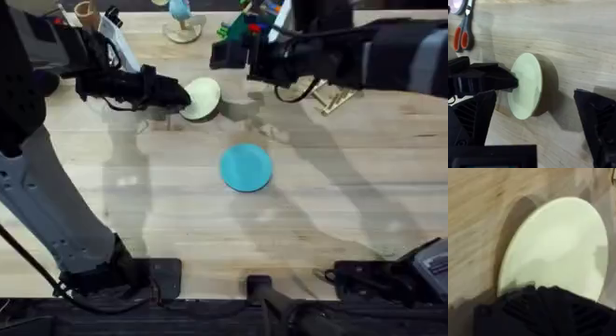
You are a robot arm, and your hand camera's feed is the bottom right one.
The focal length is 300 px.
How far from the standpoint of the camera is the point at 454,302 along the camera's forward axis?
0.153 metres

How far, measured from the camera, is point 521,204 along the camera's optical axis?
0.210m

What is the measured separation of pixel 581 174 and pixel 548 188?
0.085 meters

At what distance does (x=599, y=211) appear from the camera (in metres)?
0.403

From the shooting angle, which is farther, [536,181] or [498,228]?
[536,181]

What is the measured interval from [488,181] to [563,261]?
0.083 m

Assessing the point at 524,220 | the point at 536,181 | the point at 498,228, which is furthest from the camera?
the point at 536,181

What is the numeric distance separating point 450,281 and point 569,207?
4.00 inches

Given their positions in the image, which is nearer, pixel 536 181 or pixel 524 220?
pixel 524 220

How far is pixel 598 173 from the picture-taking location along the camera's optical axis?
384 mm

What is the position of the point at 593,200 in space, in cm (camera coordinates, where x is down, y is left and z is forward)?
(-5.8, -6.8, 37.3)

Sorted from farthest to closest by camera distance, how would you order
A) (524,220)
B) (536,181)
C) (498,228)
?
(536,181) → (524,220) → (498,228)

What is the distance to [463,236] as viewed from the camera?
0.511ft

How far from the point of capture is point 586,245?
23.3 cm

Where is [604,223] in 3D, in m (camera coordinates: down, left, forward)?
(-0.037, -0.093, 0.432)

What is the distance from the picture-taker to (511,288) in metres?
0.192

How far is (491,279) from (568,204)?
73 millimetres

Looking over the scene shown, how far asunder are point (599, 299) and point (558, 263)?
8.61 inches

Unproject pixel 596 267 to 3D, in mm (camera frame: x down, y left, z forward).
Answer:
(12, -47, 241)

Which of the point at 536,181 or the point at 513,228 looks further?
the point at 536,181

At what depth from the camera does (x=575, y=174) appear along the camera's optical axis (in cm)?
31.0

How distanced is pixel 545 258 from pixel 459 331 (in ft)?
0.271

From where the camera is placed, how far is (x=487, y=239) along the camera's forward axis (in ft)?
0.582
